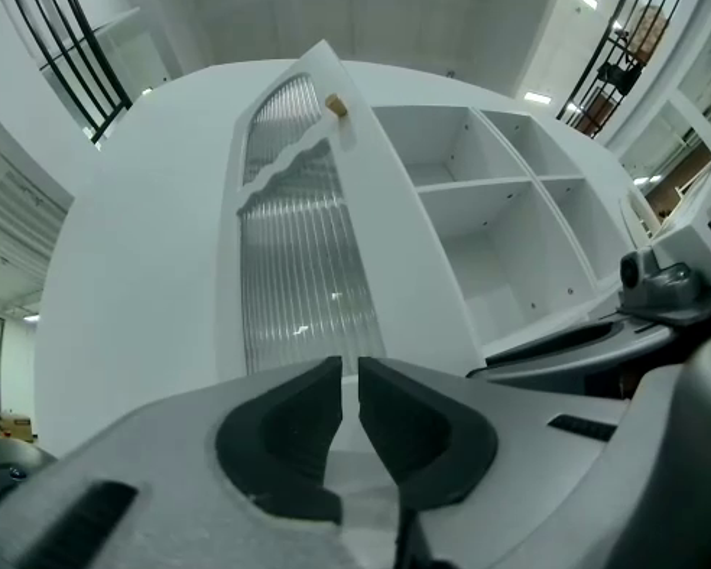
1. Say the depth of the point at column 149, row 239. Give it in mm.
577 mm
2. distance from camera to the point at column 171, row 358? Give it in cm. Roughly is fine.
47 cm
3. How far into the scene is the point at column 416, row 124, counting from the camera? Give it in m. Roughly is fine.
0.53 m
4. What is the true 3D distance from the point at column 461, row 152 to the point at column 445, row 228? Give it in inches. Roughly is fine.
12 in
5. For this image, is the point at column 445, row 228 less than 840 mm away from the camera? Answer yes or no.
yes
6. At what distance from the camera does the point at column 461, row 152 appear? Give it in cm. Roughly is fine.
60 cm
